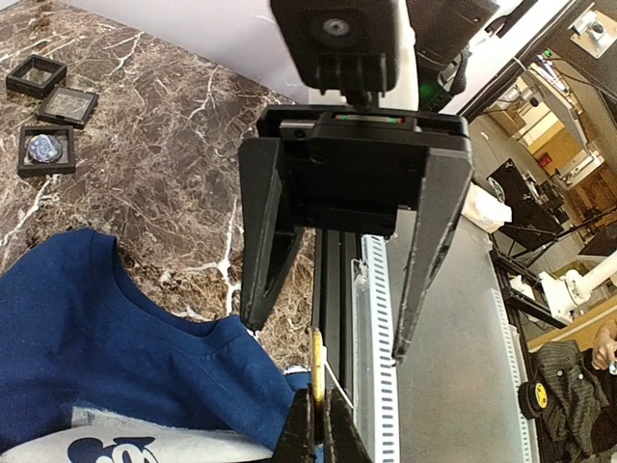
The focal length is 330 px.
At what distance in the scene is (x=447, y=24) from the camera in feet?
0.48

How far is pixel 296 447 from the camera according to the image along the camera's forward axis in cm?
6.5

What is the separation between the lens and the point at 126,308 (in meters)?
0.24

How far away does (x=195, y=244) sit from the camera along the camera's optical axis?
34.4cm

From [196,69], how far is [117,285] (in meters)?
0.43

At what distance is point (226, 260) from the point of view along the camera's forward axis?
0.35 meters

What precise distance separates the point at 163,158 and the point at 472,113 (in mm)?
646

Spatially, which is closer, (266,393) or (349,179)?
(349,179)

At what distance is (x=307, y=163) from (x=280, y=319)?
231mm

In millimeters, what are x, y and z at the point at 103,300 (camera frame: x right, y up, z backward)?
(-167, -59, -240)

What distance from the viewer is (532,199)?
2944 mm

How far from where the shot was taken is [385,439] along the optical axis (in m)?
0.32

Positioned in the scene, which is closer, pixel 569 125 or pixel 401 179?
pixel 401 179

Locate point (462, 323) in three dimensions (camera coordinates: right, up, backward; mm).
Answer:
(280, -163, -518)

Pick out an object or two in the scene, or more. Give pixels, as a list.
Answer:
- brooch (317, 359)

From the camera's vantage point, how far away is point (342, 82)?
0.392 feet

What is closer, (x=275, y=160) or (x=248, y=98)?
(x=275, y=160)

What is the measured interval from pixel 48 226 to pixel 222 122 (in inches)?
11.83
